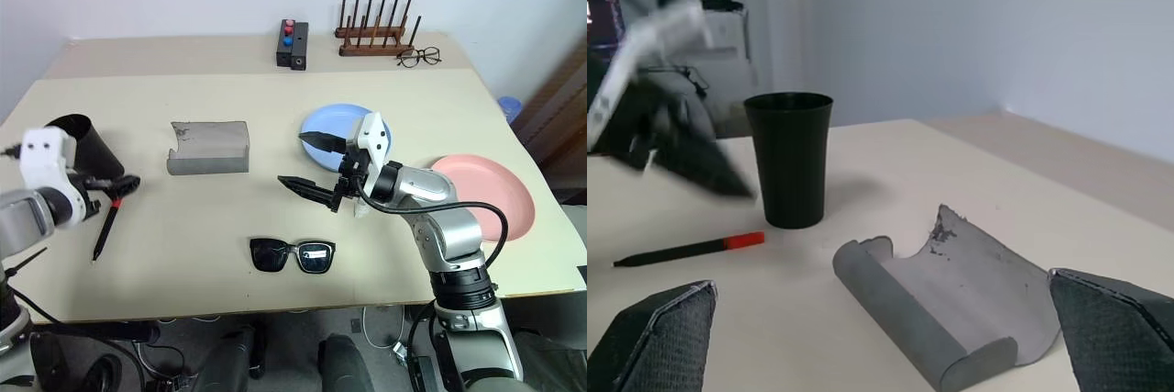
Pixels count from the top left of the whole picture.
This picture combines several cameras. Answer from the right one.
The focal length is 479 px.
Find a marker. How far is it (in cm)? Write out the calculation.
Pixel: (691, 247)
Endpoints: (614, 265), (763, 236)
Apparent size = √((763 - 614)² + (265 - 236)²) = 152 px
Real size ≈ 12.9 cm
Distance = focal length · real size / apparent size = 479 · 12.9 / 152 = 40.7 cm
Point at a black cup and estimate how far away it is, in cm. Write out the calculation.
Pixel: (790, 157)
Endpoints: (788, 92), (788, 228)
Apparent size = 228 - 92 = 136 px
Real size ≈ 13.0 cm
Distance = focal length · real size / apparent size = 479 · 13.0 / 136 = 45.8 cm
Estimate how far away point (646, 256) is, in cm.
41.3
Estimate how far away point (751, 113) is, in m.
0.405
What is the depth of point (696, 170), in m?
0.315
